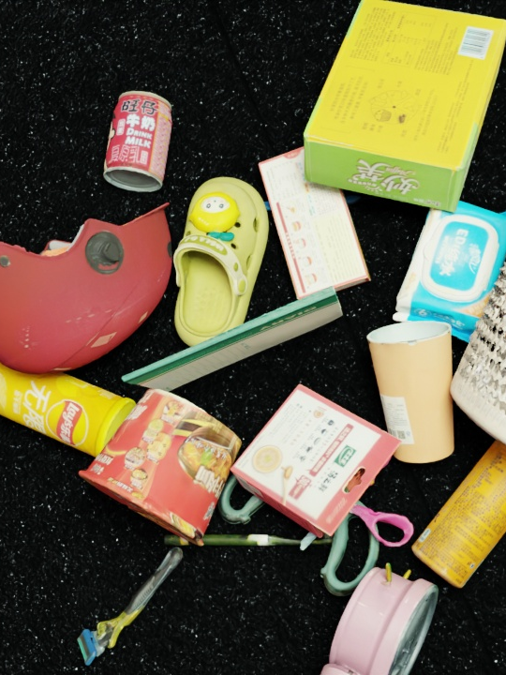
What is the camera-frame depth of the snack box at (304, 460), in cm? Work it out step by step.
Edges: (263, 426), (364, 493)
Physical size across the view ≈ 11.5 cm
Size in the image = √((364 − 263)² + (493 − 426)²) = 121 px
Focal length ≈ 860 px
Depth = focal length × physical size / size in the image = 860 × 11.5 / 121 = 81.7 cm
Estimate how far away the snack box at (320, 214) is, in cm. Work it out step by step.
Edges: (293, 149), (336, 290)
Physical size across the view ≈ 15.4 cm
Size in the image = √((336 − 293)² + (290 − 149)²) = 147 px
Depth = focal length × physical size / size in the image = 860 × 15.4 / 147 = 90.1 cm
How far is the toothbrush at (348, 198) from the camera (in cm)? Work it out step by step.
Edges: (263, 204), (361, 198)
Physical size across the view ≈ 10.5 cm
Size in the image = √((361 − 263)² + (204 − 198)²) = 98 px
Depth = focal length × physical size / size in the image = 860 × 10.5 / 98 = 92.1 cm
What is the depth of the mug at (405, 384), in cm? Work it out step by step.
Edges: (407, 321), (426, 463)
Physical size across the view ≈ 13.6 cm
Size in the image = √((426 − 407)² + (463 − 321)²) = 143 px
Depth = focal length × physical size / size in the image = 860 × 13.6 / 143 = 81.8 cm
